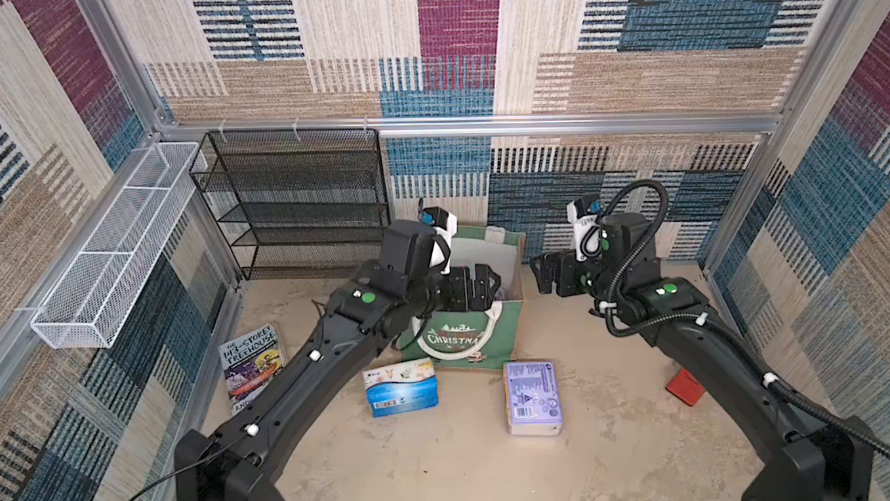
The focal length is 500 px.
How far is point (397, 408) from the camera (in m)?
0.943
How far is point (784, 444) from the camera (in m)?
0.462
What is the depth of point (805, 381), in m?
0.945
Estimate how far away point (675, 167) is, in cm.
106.1
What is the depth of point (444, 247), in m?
0.616
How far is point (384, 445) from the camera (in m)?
0.946
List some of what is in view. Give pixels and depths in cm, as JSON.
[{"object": "blue wave tissue pack", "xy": [404, 387], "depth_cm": 92.2}, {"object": "black wire mesh shelf", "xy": [277, 197], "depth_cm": 111.0}]
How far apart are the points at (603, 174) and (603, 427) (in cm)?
53.7
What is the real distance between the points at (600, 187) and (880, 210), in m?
0.496
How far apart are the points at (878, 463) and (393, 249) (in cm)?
82.6
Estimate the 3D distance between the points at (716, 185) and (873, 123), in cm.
33.7
